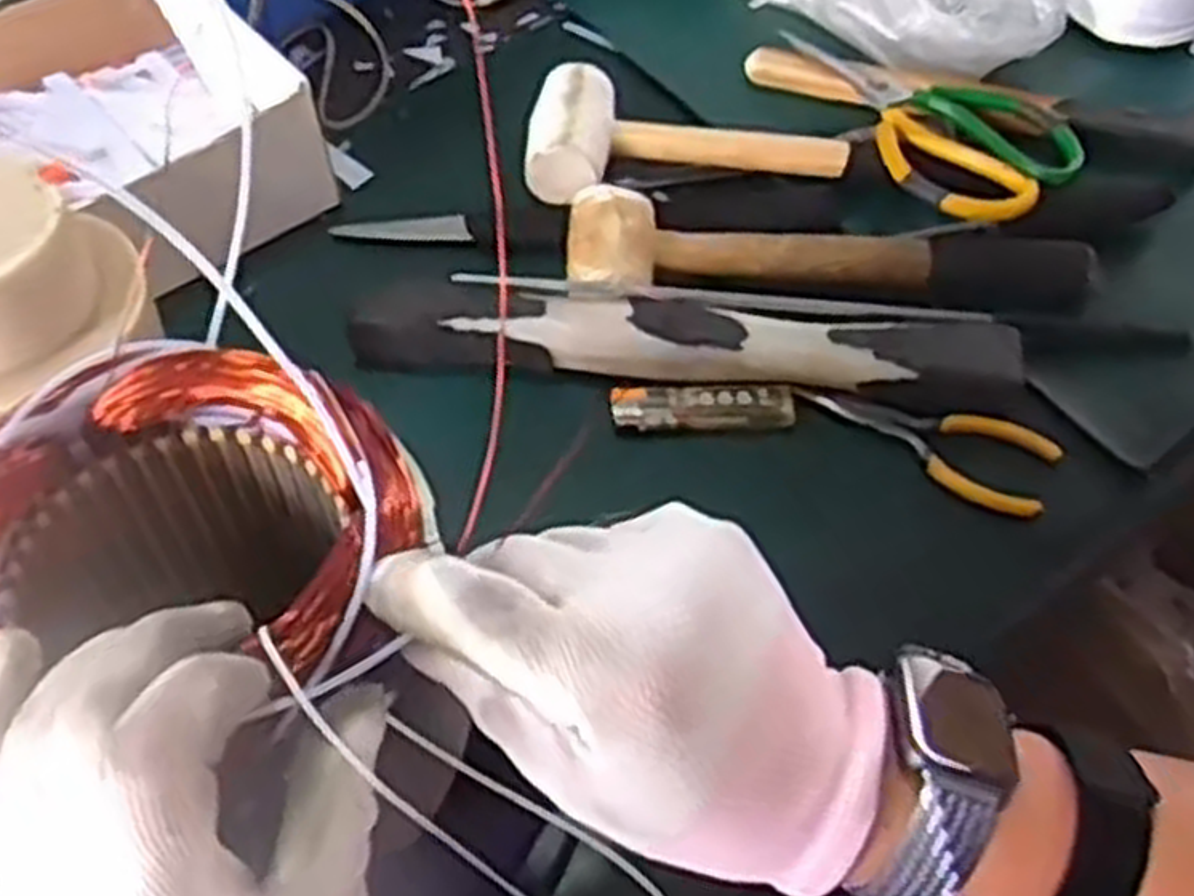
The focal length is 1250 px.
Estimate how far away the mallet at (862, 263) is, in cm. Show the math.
Opposite edges: (567, 230), (1091, 290)
Actual size parallel to the image plane: about 26.5 cm
Apparent size = sqrt((1091 - 567)^2 + (290 - 230)^2) = 527 px
Distance = focal length * actual size / apparent size = 1250 * 26.5 / 527 = 62.9 cm
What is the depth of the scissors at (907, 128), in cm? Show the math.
Opposite edges: (793, 48), (1071, 127)
Actual size parallel to the image plane: about 15.7 cm
Apparent size = sqrt((1071 - 793)^2 + (127 - 48)^2) = 289 px
Distance = focal length * actual size / apparent size = 1250 * 15.7 / 289 = 67.9 cm
